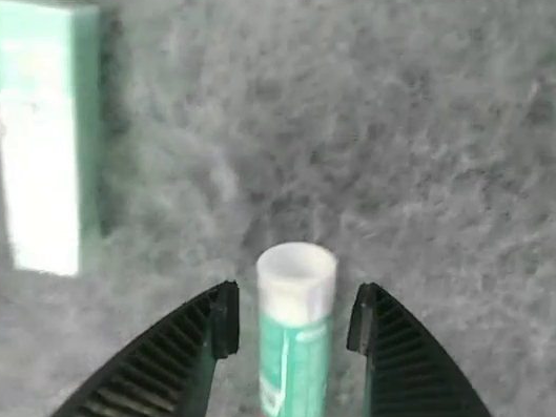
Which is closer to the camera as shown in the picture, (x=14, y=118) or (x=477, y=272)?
(x=14, y=118)

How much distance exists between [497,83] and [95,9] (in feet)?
0.310

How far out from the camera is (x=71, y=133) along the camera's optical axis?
105mm

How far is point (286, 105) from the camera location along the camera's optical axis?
4.60 inches

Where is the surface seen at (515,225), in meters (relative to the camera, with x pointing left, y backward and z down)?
(-0.064, -0.128, 0.005)

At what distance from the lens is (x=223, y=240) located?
0.429 feet

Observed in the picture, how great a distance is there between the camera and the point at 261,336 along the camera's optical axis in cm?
13.1

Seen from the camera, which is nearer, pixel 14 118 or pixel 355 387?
pixel 14 118

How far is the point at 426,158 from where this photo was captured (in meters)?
0.121

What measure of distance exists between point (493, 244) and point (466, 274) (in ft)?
0.037

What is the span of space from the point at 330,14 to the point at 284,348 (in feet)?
0.273

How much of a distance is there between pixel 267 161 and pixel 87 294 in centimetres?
6.7

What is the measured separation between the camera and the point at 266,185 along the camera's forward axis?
0.409ft

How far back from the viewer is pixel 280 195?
0.126 metres

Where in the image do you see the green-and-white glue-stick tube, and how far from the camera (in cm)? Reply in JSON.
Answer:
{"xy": [294, 357], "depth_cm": 12.5}

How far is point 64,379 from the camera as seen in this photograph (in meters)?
0.151

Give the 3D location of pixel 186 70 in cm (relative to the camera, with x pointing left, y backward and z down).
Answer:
(2.2, -11.4, -3.3)
